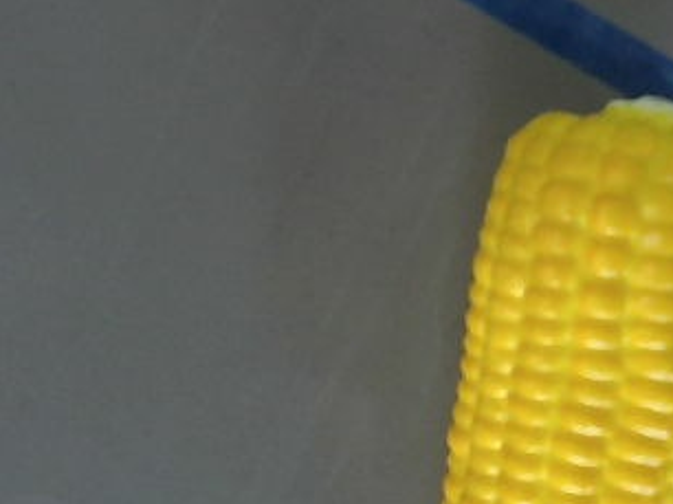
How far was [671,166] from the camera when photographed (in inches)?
5.48

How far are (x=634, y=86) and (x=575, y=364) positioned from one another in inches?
2.46

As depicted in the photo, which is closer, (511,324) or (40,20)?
(511,324)

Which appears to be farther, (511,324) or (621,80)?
(621,80)

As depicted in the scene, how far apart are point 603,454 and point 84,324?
89mm

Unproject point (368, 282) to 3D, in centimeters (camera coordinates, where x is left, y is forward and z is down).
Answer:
(-0.6, 17.9, 0.5)

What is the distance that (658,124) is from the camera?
0.144 meters

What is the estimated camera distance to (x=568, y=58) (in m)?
0.177

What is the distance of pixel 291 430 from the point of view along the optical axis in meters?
0.180

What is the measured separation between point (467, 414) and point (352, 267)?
36mm

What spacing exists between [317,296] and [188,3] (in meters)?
0.053

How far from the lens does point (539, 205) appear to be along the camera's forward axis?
145 mm

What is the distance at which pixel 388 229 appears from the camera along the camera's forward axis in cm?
17.8

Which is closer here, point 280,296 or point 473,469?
point 473,469

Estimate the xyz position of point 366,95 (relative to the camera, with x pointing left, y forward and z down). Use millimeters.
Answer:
(-5, 176, -27)

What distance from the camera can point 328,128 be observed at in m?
0.176

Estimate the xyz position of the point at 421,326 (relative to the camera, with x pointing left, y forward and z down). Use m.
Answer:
(-0.015, 0.180, 0.013)

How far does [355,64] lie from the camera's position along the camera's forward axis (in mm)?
176

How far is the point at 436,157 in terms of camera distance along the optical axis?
0.583ft

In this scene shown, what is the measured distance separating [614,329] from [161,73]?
3.40 inches

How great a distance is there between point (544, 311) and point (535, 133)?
0.028m
